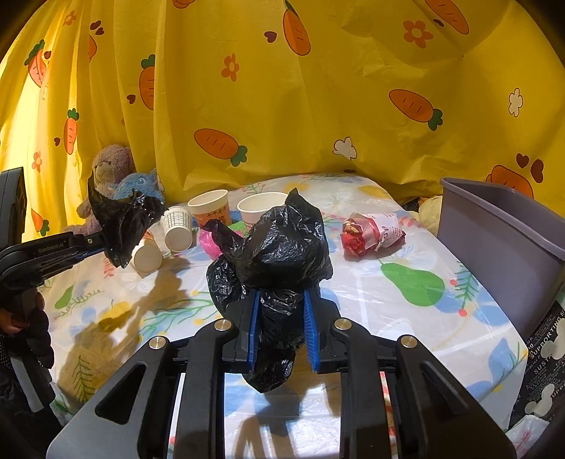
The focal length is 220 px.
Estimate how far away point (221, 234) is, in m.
0.143
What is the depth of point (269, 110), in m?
0.462
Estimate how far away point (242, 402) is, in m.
0.128
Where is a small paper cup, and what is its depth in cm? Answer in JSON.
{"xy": [208, 206], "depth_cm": 32.7}
